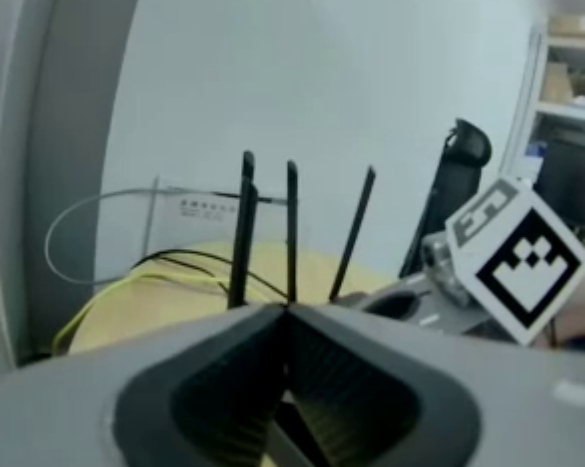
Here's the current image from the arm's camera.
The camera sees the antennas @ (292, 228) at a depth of 31.8 centimetres.
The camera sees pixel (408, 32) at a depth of 59.1 centimetres.
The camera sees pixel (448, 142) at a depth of 97.3 centimetres.
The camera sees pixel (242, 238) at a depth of 19.7 centimetres.
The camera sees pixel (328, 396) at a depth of 9.4 centimetres.
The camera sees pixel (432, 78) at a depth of 69.4 centimetres.
